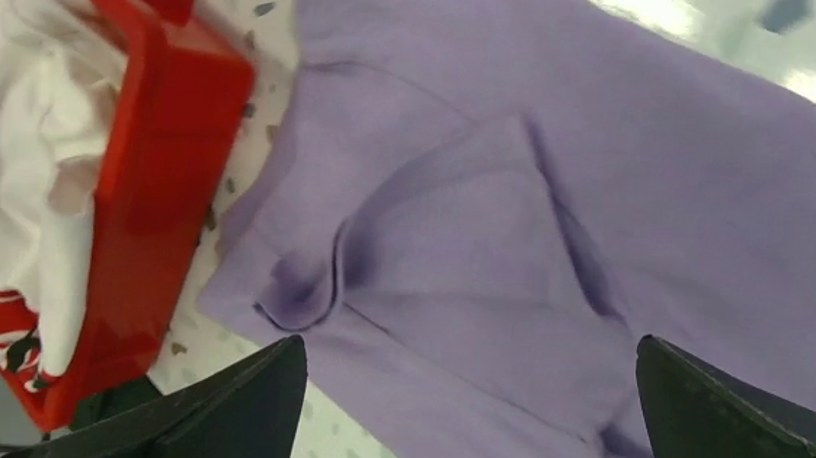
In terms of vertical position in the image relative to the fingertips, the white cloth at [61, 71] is further up.
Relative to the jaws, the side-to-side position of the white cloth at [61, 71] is 225 mm left.
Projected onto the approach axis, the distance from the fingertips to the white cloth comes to 203 mm.
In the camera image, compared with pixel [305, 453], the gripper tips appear higher.
